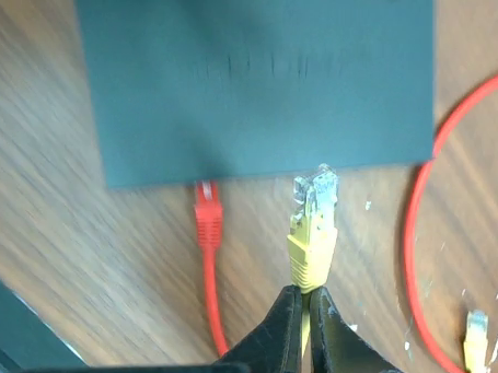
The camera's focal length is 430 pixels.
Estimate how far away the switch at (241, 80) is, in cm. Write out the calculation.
Actual span ≈ 15.7 cm
Edge pixels: (89, 80), (435, 80)
Apparent span = 435 − 89 = 346 px
Depth = focal length × actual span / apparent span = 430 × 15.7 / 346 = 19.5 cm
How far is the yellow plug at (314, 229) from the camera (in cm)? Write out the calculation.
Actual span ≈ 1.2 cm
Edge pixels: (290, 229), (336, 229)
Apparent span = 336 − 290 = 46 px
Depth = focal length × actual span / apparent span = 430 × 1.2 / 46 = 11.2 cm
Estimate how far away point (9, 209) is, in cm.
19.6
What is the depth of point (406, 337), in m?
0.27
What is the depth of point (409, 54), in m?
0.21
